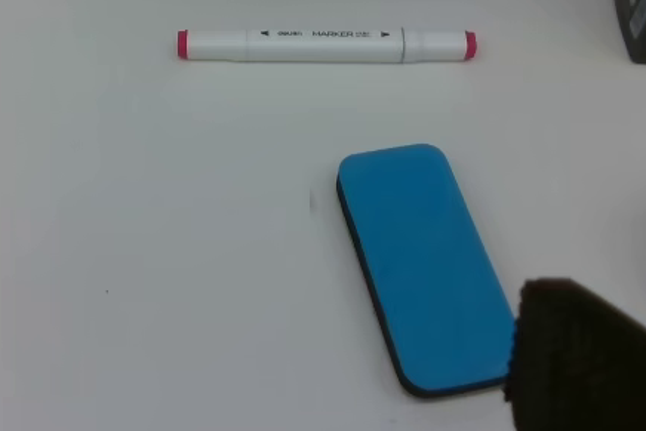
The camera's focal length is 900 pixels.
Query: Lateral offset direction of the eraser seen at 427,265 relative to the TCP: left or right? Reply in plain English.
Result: To bring the tool in line with the eraser seen at 427,265, nudge it right.
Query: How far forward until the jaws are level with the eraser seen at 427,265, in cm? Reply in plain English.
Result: The approach depth from the fingertips to the eraser seen at 427,265 is about 21.1 cm.
